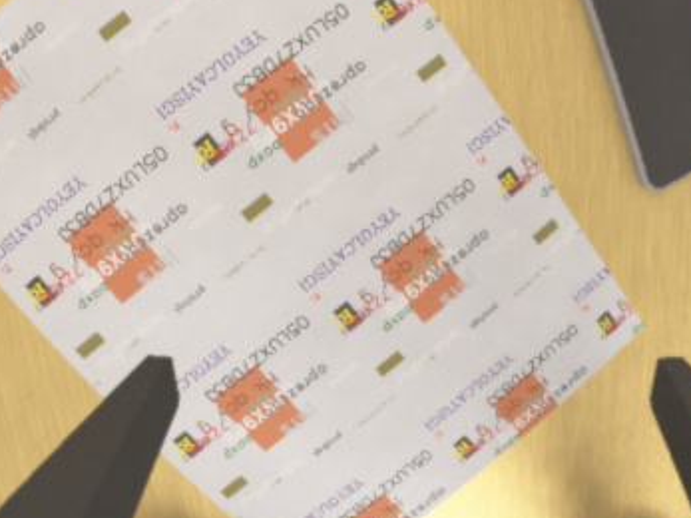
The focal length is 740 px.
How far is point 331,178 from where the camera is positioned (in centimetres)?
30.1

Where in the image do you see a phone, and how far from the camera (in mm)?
(652, 24), 304 mm

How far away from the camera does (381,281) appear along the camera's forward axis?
1.040 feet

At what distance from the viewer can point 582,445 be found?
1.192 ft

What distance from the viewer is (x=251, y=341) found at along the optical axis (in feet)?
1.024

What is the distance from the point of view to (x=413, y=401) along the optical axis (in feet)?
1.099

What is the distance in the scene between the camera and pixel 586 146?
321 millimetres

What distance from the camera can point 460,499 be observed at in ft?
1.167

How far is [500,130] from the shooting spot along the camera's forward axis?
1.019 feet
